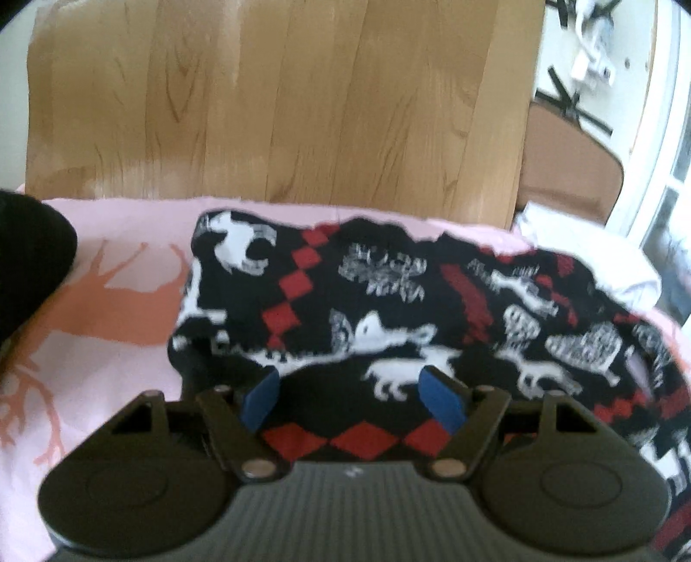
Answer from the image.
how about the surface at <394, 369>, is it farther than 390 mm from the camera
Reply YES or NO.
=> NO.
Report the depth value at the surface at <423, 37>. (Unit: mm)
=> ~307 mm.
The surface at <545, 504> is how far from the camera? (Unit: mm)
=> ~42 mm.
